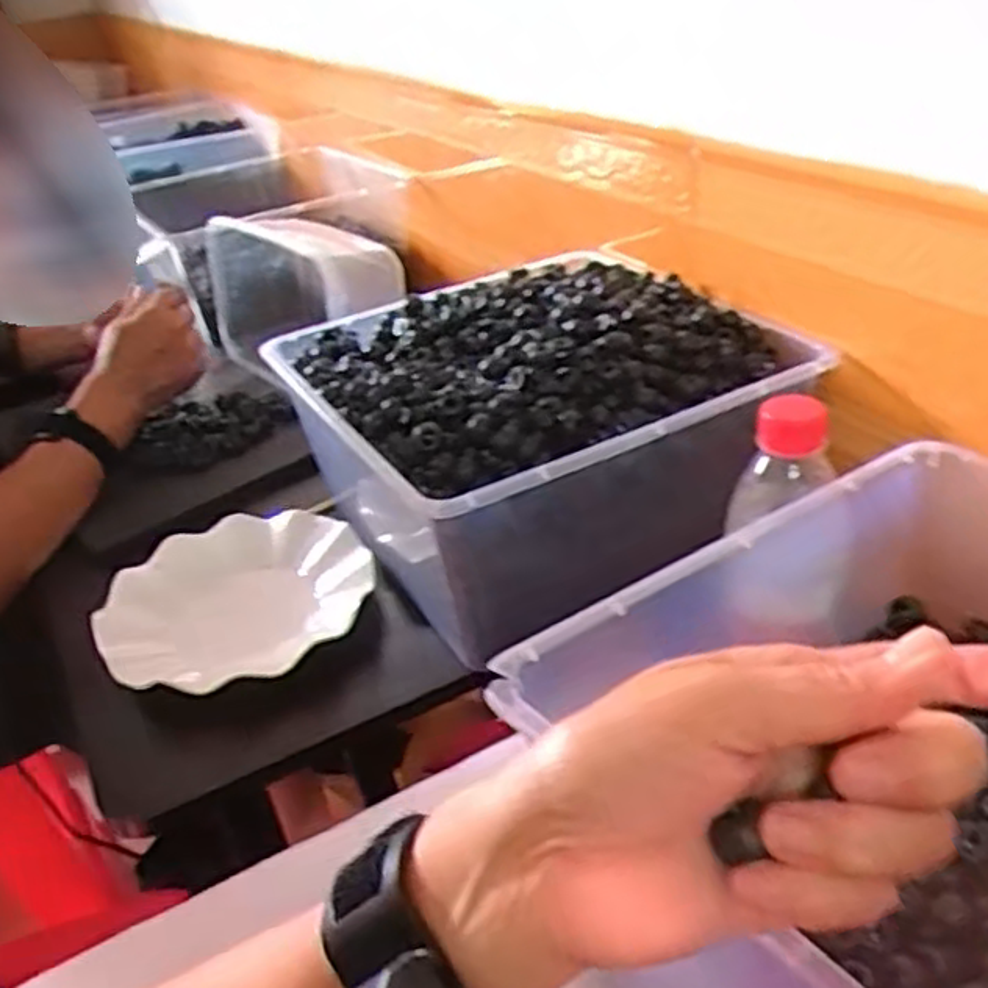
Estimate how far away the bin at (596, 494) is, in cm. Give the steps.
Edge pixels: (261, 357), (835, 357)
Actual size ≈ 40.6 cm
Apparent size = 835 − 261 = 574 px
Focal length ≈ 950 px
Distance = focal length × actual size / apparent size = 950 × 40.6 / 574 = 67.2 cm
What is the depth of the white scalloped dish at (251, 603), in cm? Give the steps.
Edge pixels: (98, 653), (373, 555)
Actual size ≈ 20.2 cm
Apparent size = √((373 − 98)² + (653 − 555)²) = 292 px
Distance = focal length × actual size / apparent size = 950 × 20.2 / 292 = 65.7 cm
